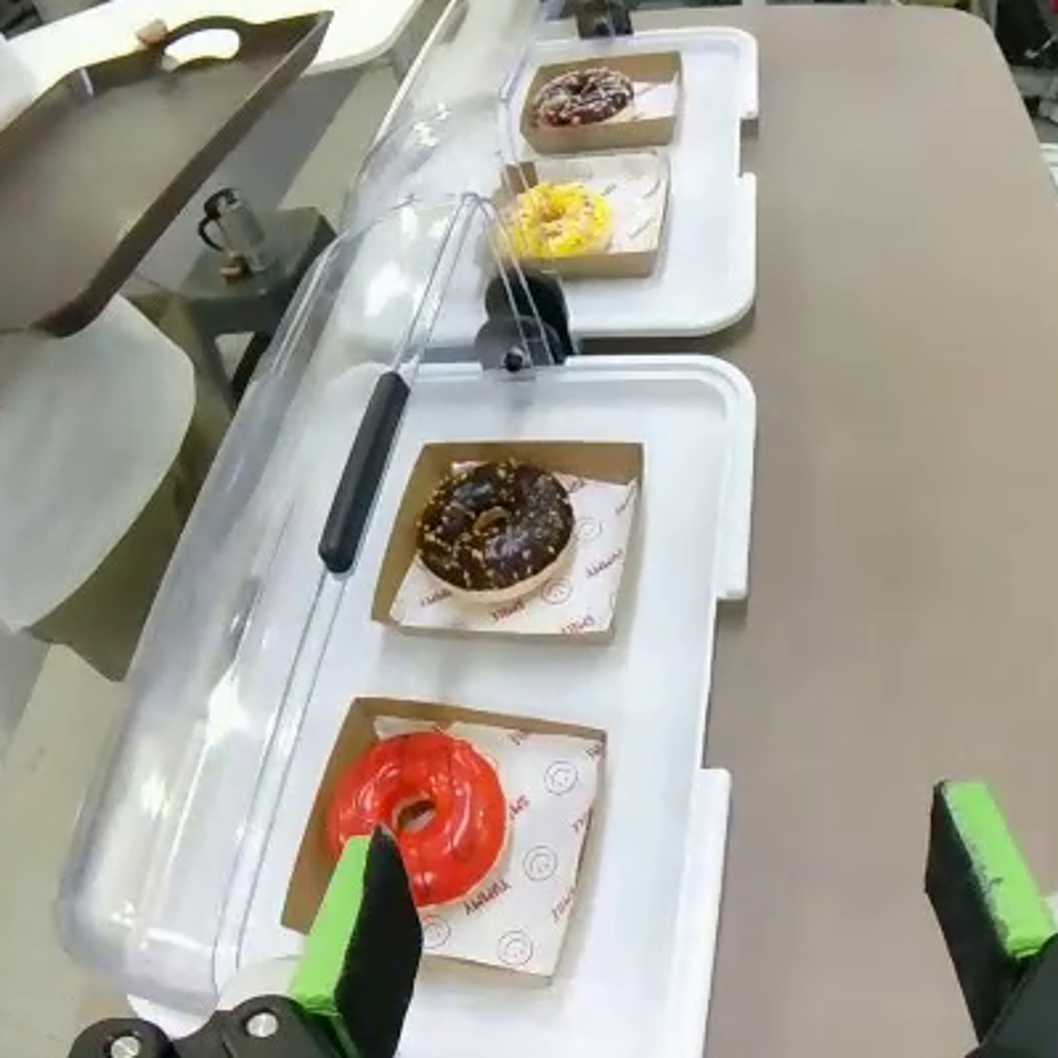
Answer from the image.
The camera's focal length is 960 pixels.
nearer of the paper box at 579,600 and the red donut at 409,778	the red donut
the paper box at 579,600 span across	14 centimeters
